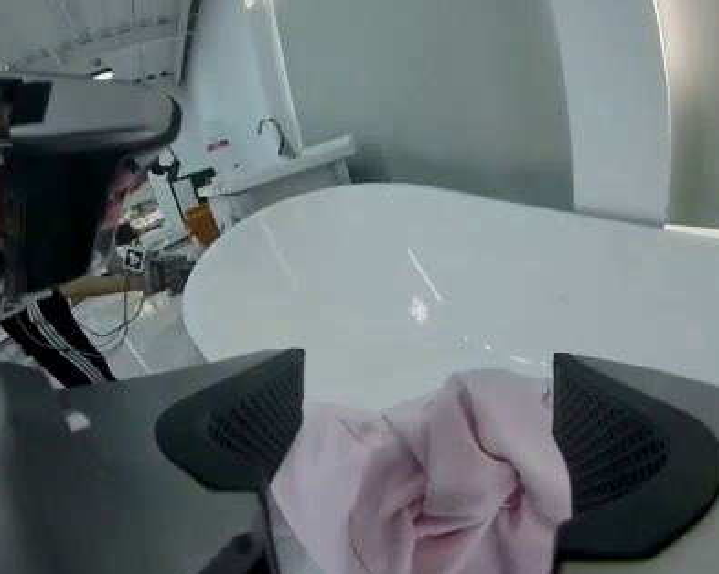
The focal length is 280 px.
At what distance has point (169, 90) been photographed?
3.672 m

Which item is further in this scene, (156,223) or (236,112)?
(156,223)

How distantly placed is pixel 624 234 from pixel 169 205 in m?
5.187

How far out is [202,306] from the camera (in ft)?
1.643

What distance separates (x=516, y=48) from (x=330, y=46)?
0.865m

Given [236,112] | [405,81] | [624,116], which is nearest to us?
[624,116]

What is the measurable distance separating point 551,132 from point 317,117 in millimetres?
1162

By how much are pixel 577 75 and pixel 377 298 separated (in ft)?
2.258

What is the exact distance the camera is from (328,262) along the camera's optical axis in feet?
2.406

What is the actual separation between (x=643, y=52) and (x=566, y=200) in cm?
41.6

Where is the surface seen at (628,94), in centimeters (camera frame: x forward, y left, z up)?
(26.3, -47.6, 32.5)

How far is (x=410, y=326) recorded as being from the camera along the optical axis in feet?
2.229

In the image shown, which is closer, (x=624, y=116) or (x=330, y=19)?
(x=624, y=116)

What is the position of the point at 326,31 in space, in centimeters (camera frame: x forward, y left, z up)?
(89.3, 19.9, 109.4)

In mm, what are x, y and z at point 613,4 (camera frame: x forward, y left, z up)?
(181, -426, 471)

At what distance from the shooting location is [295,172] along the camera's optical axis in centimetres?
86.6

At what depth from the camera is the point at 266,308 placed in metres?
0.626

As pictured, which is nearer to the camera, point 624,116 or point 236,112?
point 624,116

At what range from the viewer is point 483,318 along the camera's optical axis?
576 millimetres

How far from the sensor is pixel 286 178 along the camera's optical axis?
33.74 inches

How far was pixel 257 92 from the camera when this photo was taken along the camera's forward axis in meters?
1.374

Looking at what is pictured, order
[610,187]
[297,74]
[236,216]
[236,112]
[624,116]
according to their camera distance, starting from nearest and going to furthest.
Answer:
[624,116] < [610,187] < [236,216] < [297,74] < [236,112]

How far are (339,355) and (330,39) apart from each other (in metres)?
1.245
